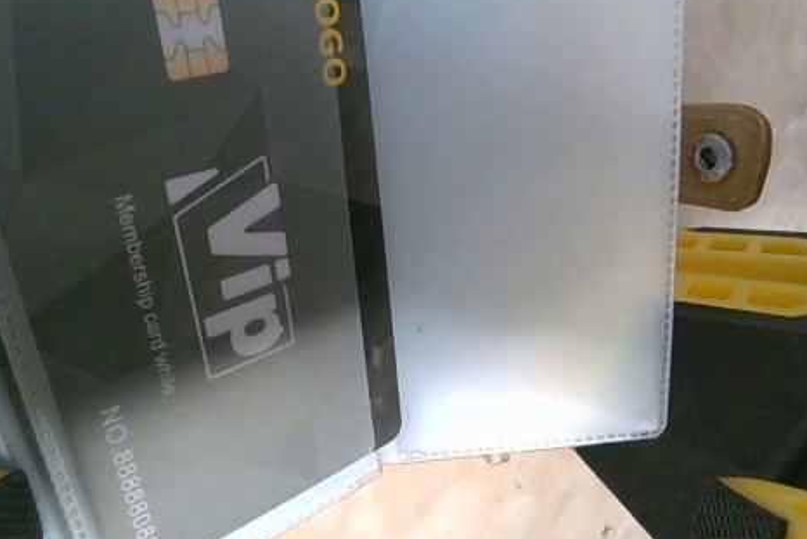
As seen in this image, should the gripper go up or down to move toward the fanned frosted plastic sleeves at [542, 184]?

up

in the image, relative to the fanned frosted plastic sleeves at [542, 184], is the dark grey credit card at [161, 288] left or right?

left

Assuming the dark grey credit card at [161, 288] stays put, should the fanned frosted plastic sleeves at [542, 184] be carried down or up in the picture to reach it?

down

